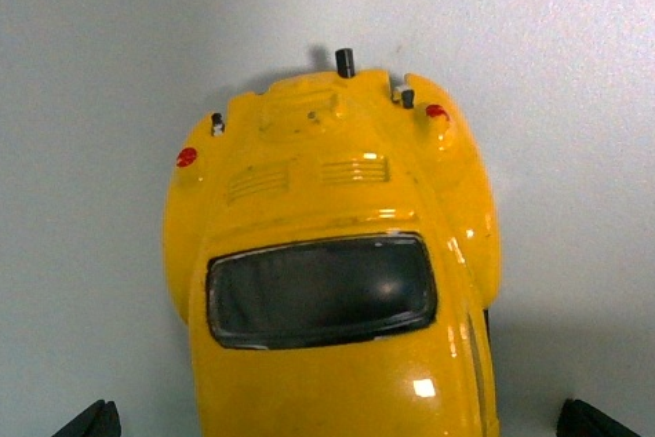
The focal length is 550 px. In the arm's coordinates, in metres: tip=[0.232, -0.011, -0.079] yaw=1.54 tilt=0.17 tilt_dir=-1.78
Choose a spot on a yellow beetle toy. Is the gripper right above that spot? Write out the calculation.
Yellow beetle toy: pixel (342, 405)
Going straight down, the gripper lands at: (329, 404)
Error right in the image ~ 0.002 m
Error up in the image ~ 0.025 m
Image right, in the arm's axes = (cos(yaw), sin(yaw)) = (cos(1.54), sin(1.54)) = (0.031, 1.000)
Image up, in the arm's axes = (-sin(yaw), cos(yaw)) = (-1.000, 0.031)
Move = error right * image right + error up * image up = 0.002 * (0.031, 1.000) + 0.025 * (-1.000, 0.031) = (-0.025, 0.003) m
New position = tip + move = (0.232, -0.011) + (-0.025, 0.003) = (0.207, -0.008) m
Length of the move = sqrt((-0.025)**2 + 0.003**2) = 0.025 m
Lined up (within 0.02 m)? 0.025 >= 0.02, so no
